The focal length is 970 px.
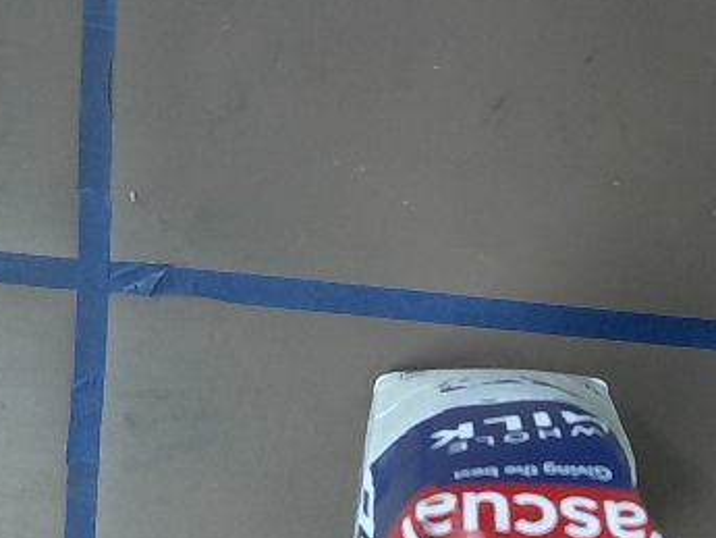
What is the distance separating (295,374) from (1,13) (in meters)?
0.144

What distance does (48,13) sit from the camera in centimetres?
32.0

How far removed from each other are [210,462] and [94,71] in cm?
13.0

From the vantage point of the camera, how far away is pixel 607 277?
312mm

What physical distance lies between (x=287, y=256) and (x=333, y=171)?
0.031 metres

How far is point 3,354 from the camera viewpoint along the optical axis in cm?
33.0

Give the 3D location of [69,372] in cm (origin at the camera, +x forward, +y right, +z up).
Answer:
(32.9, -9.4, -3.5)

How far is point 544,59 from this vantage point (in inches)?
12.14

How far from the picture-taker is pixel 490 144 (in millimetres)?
312

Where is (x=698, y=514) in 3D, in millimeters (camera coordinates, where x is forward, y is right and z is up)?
(316, 116, -84)

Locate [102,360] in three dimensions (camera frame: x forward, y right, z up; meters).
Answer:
(0.328, -0.083, -0.030)

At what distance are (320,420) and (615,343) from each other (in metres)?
0.102

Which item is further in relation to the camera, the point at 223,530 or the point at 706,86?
the point at 223,530

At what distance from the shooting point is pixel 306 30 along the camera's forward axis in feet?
1.030

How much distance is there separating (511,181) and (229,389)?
0.115 m

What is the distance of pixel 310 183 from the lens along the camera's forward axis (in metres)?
0.318

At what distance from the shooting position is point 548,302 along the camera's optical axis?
0.314 metres

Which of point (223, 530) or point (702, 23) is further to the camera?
point (223, 530)

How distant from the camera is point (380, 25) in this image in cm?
31.2

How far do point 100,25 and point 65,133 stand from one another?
35mm
